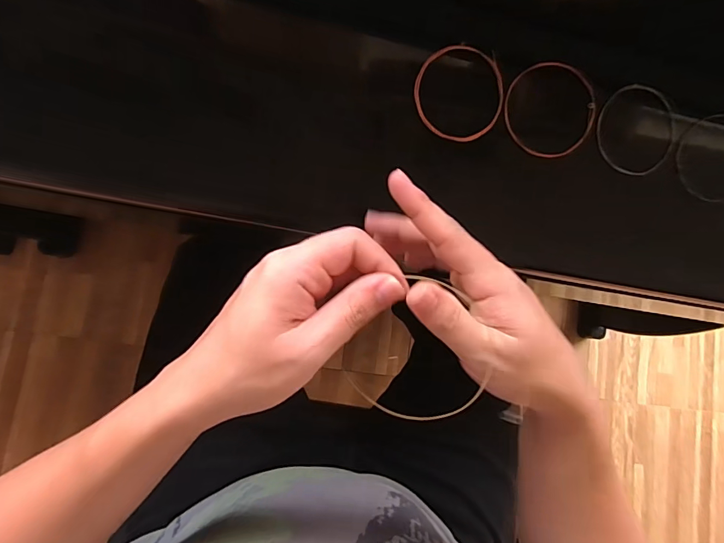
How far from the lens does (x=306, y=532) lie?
0.305 meters

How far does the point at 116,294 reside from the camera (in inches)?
40.21

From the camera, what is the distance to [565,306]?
117.8 cm

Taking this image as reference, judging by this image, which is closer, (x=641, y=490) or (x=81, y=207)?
(x=81, y=207)

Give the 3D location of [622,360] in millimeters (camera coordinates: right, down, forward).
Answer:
(725, 246, 1163)

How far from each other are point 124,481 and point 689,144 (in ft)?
1.540

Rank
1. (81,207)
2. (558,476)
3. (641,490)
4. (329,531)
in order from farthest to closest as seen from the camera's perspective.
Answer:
(641,490)
(81,207)
(329,531)
(558,476)

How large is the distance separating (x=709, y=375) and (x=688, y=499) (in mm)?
346

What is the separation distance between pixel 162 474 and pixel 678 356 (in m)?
1.381

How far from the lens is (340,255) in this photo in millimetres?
213

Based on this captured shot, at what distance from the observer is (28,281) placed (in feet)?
3.297

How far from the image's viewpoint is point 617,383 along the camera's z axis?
1162mm

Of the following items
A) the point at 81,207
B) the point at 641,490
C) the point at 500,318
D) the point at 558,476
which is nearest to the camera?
the point at 500,318

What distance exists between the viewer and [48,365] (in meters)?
0.978

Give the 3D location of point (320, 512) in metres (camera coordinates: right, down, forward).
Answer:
(-0.032, 0.189, 0.335)

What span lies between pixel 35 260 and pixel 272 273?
107.1cm

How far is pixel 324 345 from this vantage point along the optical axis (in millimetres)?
206

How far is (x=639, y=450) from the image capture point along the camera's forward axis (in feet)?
3.773

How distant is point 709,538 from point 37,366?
5.787 ft

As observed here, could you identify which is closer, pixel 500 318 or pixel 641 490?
pixel 500 318

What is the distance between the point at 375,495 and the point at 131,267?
0.880 meters

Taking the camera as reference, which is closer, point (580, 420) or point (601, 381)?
point (580, 420)

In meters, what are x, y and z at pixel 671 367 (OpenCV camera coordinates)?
(0.877, 0.271, 1.181)
